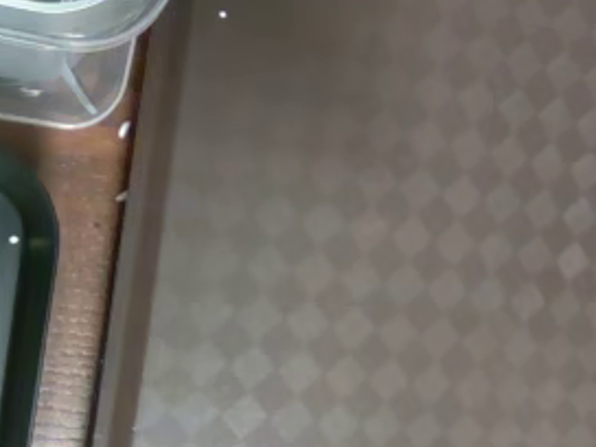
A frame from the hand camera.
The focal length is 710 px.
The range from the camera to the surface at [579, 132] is 29.7 centimetres.
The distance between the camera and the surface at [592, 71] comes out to 29.9 centimetres.
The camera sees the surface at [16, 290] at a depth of 22.0 centimetres.
